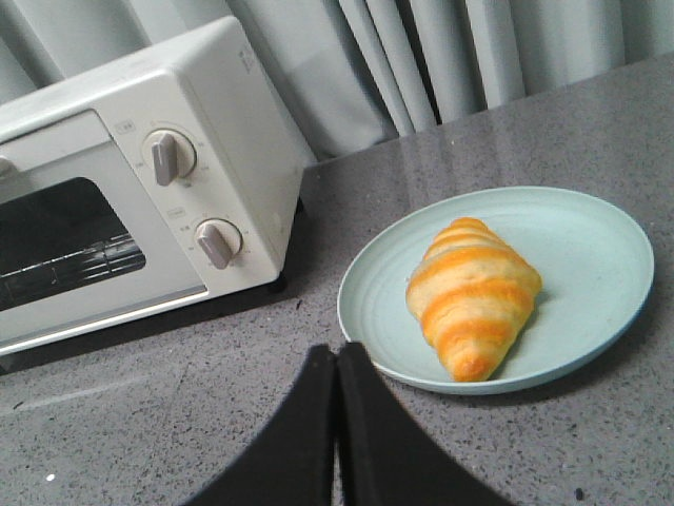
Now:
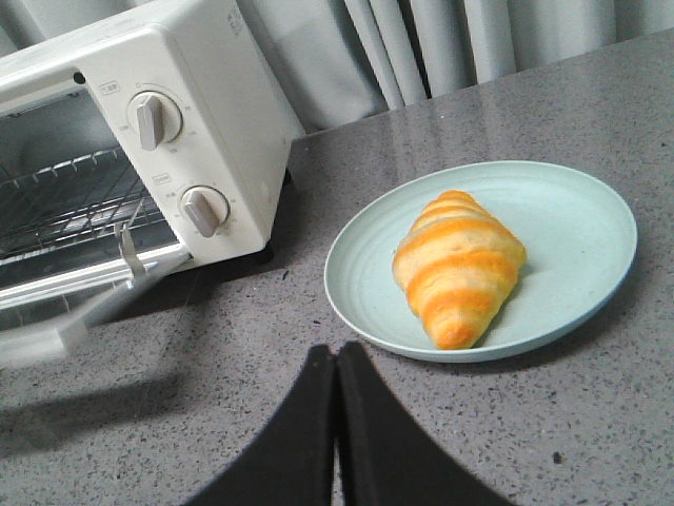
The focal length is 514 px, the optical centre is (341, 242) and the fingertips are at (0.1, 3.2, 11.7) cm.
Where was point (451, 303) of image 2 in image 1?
[466, 334]
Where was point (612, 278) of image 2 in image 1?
[630, 305]
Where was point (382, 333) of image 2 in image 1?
[397, 365]
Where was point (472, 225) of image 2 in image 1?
[485, 253]
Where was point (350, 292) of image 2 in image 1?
[364, 322]
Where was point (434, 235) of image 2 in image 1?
[447, 264]
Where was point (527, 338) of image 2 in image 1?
[545, 369]
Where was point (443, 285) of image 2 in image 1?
[458, 315]
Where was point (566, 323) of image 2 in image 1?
[584, 352]
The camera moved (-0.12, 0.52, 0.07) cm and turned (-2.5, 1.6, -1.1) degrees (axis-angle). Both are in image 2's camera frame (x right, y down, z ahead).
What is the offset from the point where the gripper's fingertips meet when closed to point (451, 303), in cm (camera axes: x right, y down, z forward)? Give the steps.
In image 1: (466, 334)
Lens distortion: small, but the point shifts too little to triangulate reliably
Depth ≈ 29.5 cm
Right of the camera = (x - centre x) × depth / focal length = (451 - 341) × 29.5 / 514 = 6.3 cm
Down from the camera = (y - centre y) × depth / focal length = (303 - 242) × 29.5 / 514 = 3.5 cm
From the fingertips = (right, down, depth) - fingertips = (6.3, 3.5, 29.5) - (0.1, 3.2, 11.7) = (6.2, 0.3, 17.8) cm
Would closing now pinch that exact spot? no
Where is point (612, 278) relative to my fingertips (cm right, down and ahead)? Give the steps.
In image 1: (630, 305)
Lens distortion: small, but the point shifts too little to triangulate reliably
Depth ≈ 29.4 cm
Right of the camera ≈ 15.3 cm
Down from the camera ≈ 2.1 cm
From the fingertips = (right, down, depth) - fingertips = (15.3, 2.1, 29.4) - (0.1, 3.2, 11.7) = (15.2, -1.1, 17.7) cm
Would closing now pinch that exact spot? no
